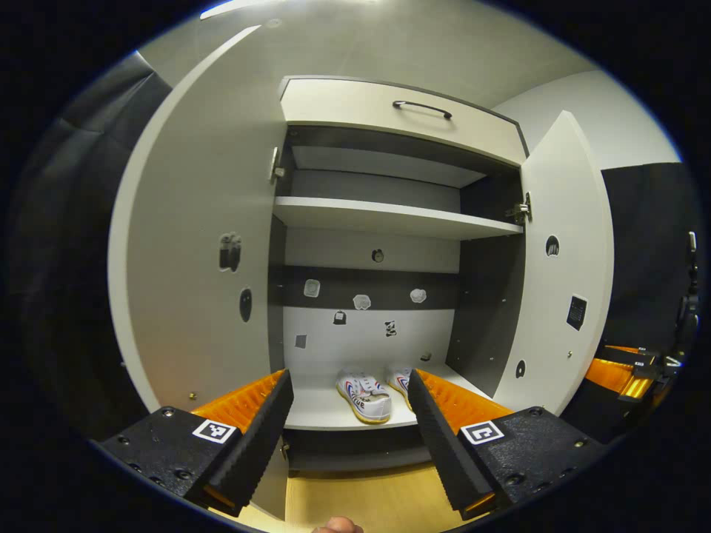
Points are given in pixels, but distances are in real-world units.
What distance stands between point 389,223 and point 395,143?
0.19 metres

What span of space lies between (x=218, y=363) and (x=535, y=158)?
662 mm

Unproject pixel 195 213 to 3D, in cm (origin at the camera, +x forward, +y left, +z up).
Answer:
(14.5, 12.0, 4.6)

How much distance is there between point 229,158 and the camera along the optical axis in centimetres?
18.1

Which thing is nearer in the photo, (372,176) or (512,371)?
(512,371)

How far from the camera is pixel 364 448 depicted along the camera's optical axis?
0.46 metres

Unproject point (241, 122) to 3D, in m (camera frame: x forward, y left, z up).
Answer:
(0.178, 0.115, 0.167)

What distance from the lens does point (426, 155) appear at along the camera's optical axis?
0.45 m

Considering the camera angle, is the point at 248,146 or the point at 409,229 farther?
the point at 409,229

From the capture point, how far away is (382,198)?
0.67 meters

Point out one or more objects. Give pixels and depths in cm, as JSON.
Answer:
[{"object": "open shoe cabinet", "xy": [398, 215], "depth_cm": 40.7}, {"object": "bottom shelf", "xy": [324, 410], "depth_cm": 43.3}]

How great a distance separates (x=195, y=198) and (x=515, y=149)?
0.60m

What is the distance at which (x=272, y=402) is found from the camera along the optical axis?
9.8cm

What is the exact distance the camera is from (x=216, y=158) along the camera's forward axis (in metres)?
0.16

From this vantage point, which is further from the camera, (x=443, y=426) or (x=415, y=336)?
(x=415, y=336)

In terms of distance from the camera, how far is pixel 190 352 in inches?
5.42

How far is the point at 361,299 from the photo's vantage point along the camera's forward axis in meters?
0.65

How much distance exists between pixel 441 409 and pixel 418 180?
0.71 meters
